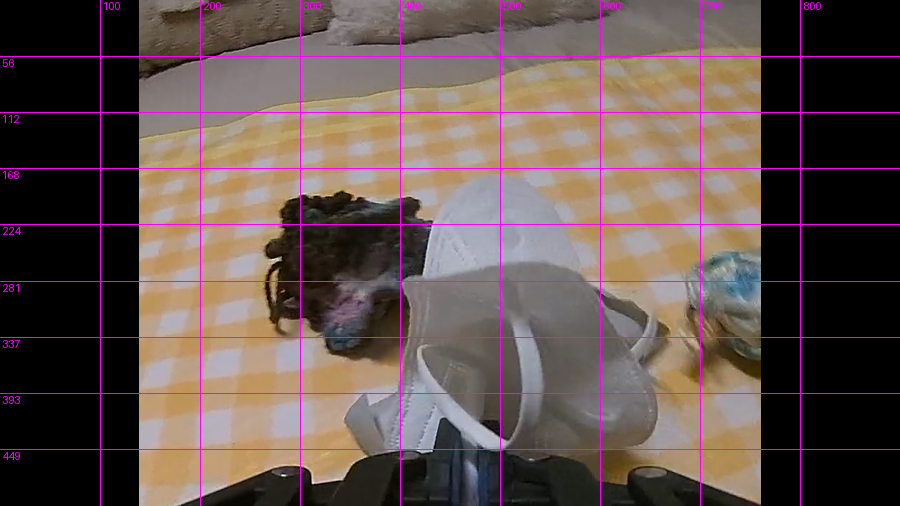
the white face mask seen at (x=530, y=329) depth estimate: 0.124 m
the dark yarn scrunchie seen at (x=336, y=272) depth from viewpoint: 0.245 m
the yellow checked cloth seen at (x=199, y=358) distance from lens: 0.252 m
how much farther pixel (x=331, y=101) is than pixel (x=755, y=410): 0.273 m
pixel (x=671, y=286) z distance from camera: 0.262 m
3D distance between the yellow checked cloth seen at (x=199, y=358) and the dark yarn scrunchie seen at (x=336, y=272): 0.089 m
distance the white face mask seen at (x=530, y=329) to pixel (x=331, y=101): 0.402 m
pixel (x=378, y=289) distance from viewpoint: 0.241 m
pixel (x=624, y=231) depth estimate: 0.300 m
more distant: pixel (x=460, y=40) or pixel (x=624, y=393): pixel (x=460, y=40)
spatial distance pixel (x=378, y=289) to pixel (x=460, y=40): 0.426 m
